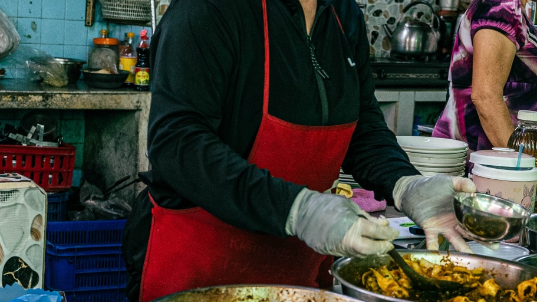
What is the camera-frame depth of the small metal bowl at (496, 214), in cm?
237.5
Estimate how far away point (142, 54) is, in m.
6.129
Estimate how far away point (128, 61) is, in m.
6.168
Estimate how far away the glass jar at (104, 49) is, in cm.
614.1
